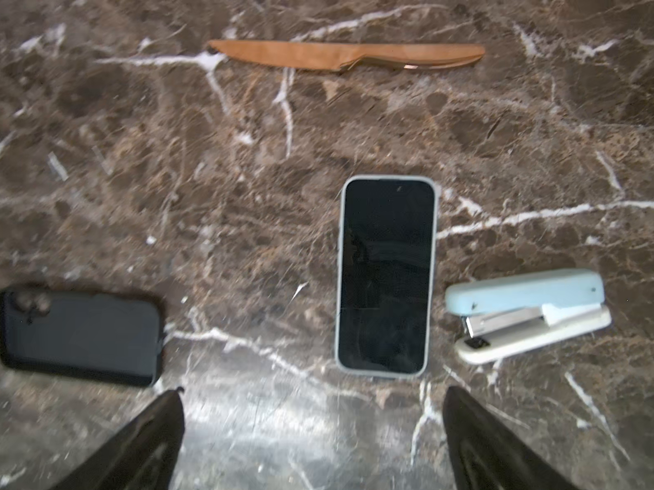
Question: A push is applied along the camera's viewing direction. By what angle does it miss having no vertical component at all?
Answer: Roughly 87 degrees

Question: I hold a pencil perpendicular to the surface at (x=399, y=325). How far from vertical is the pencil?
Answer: Roughly 2 degrees

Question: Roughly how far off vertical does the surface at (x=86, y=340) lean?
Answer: Roughly 89 degrees

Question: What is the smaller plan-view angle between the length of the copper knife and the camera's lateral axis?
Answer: Roughly 4 degrees

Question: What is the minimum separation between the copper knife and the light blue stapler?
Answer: Roughly 15.4cm

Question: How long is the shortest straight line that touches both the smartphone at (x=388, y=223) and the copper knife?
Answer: Roughly 8.0cm

